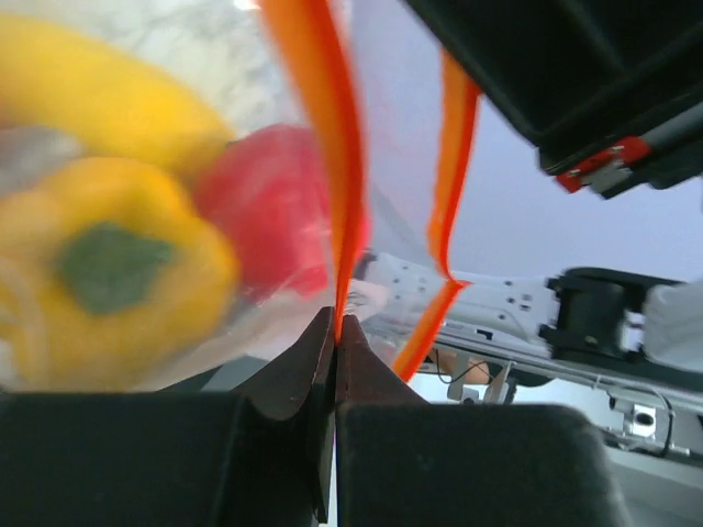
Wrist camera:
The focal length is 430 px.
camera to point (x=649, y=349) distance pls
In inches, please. 13.9
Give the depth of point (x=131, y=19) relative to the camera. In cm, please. 28.5
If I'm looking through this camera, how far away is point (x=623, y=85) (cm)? 9.2
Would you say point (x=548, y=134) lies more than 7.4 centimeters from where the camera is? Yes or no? yes
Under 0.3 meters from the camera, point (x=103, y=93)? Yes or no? yes
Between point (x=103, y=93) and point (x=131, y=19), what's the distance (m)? 0.152
